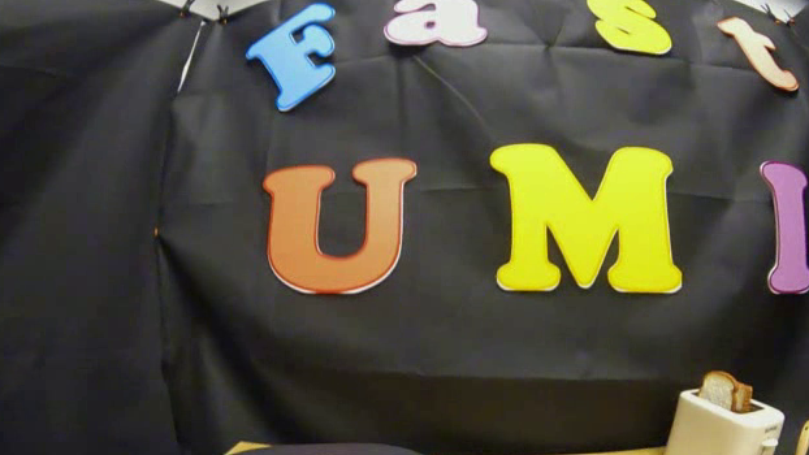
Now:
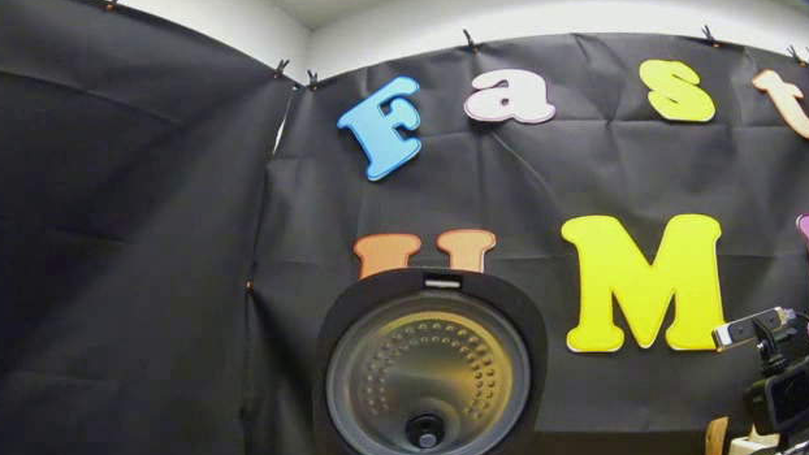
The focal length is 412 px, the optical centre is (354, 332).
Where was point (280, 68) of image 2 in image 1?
[186, 5]
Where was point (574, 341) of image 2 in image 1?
[505, 278]
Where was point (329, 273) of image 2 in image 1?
[238, 212]
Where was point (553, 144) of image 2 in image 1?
[483, 69]
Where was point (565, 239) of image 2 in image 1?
[494, 169]
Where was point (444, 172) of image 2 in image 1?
[360, 98]
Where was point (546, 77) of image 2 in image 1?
[479, 0]
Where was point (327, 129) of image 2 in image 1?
[235, 61]
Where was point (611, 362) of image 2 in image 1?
[548, 302]
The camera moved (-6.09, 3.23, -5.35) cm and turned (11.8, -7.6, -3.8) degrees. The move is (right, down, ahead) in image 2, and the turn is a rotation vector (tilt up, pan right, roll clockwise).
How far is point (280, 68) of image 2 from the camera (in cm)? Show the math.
Match in image 1: (186, 5)
Lens distortion: too large to triangulate
Depth ≈ 104.5 cm
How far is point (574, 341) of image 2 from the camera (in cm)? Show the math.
Match in image 1: (505, 278)
Lens distortion: too large to triangulate
Depth ≈ 65.8 cm
